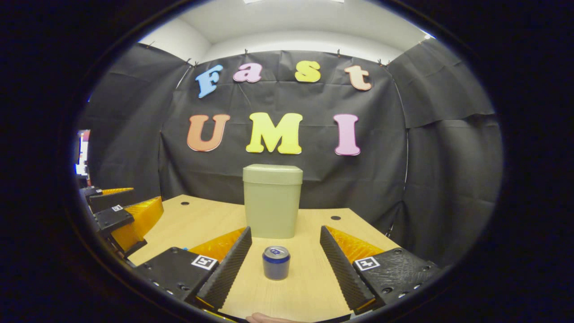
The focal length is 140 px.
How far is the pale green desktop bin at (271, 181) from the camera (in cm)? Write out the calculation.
True span ≈ 18.3 cm
Edges: (244, 200), (298, 203)
Apparent span = sqrt((298 - 244)^2 + (203 - 200)^2) = 54 px
Depth = focal length * true span / apparent span = 140 * 18.3 / 54 = 47.4 cm
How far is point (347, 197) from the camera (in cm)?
83.7
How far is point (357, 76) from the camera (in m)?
0.76
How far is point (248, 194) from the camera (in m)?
0.45
